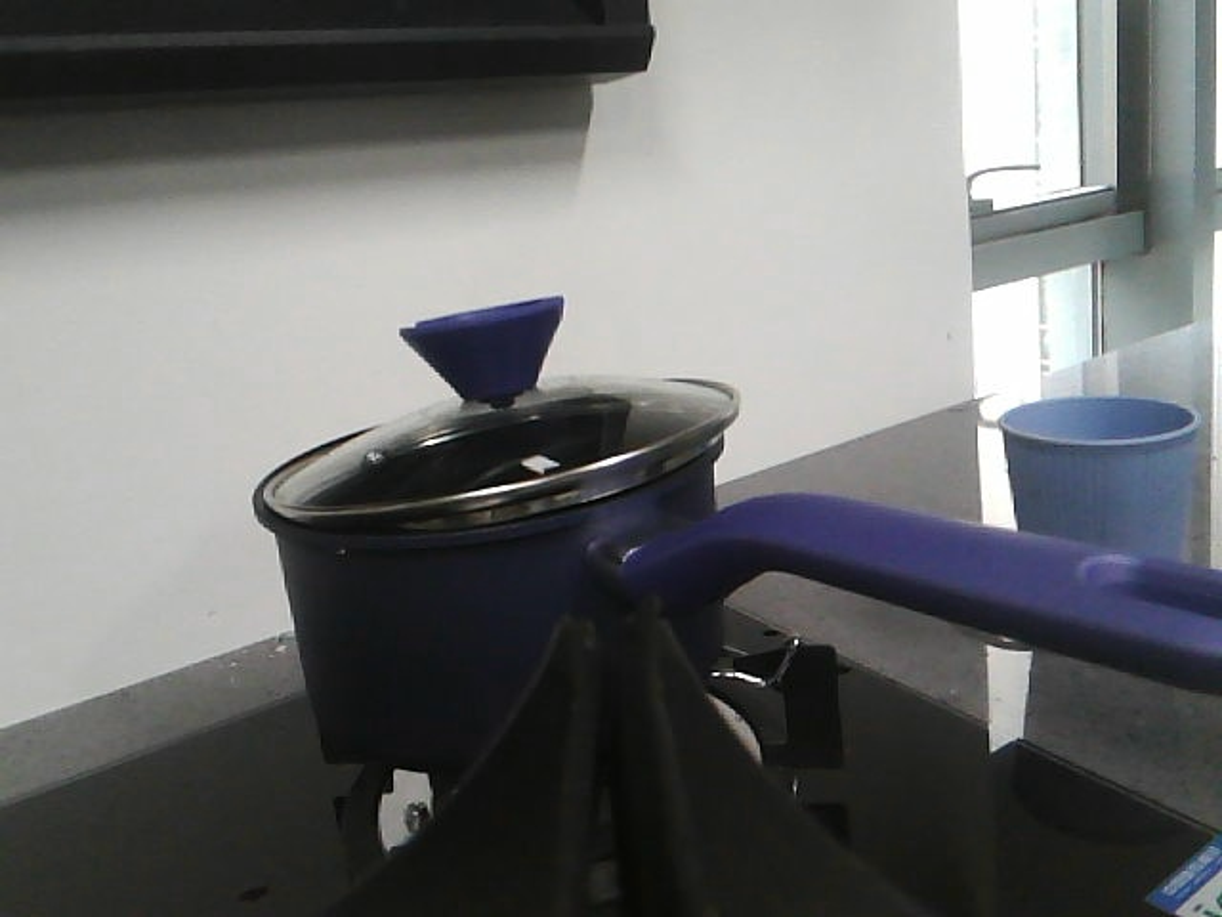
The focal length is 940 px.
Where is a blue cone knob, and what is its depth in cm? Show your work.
Location: (487, 344)
Edges: (480, 310), (497, 402)
Apparent size = sqrt((497 - 480)^2 + (402 - 310)^2) = 94 px
Real size: about 3.3 cm
Depth = focal length * real size / apparent size = 940 * 3.3 / 94 = 33.0 cm
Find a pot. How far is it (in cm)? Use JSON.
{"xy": [461, 595], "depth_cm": 27.1}
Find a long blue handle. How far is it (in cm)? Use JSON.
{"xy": [917, 570], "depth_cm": 20.7}
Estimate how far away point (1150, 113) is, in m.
1.577
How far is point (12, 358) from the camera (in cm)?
47.6
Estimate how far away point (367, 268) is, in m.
0.566
